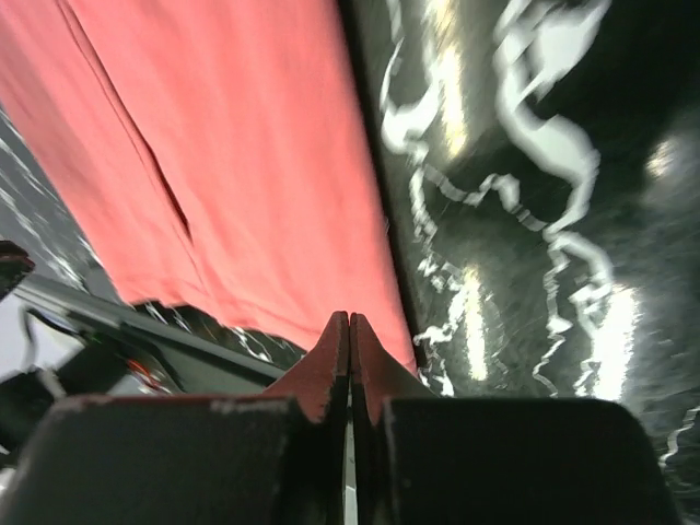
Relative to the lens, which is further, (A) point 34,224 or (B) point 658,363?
(A) point 34,224

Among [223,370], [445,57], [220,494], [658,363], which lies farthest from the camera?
[223,370]

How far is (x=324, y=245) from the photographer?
0.653 feet

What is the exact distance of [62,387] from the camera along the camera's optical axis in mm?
444

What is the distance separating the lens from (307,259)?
0.694ft

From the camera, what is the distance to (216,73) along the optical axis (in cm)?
16.7

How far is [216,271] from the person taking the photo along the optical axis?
0.854 feet

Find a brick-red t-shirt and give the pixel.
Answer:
(219, 142)

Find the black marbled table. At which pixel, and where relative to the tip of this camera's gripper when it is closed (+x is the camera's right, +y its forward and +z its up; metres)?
[525,219], offset (0.057, -0.010, 0.035)

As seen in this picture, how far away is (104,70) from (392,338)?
0.185 meters

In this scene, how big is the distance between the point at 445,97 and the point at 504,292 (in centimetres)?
7.6

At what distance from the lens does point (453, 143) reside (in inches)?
5.33

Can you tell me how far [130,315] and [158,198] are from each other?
0.234 metres

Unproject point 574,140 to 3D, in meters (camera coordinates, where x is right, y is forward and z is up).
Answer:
(0.060, 0.117, 0.035)

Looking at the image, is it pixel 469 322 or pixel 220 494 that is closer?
pixel 220 494

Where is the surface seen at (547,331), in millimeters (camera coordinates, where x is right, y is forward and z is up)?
(74, 164, -25)

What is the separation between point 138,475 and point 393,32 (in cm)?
12.7

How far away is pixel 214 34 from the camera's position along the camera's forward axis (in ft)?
0.511

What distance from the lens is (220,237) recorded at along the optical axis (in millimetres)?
236
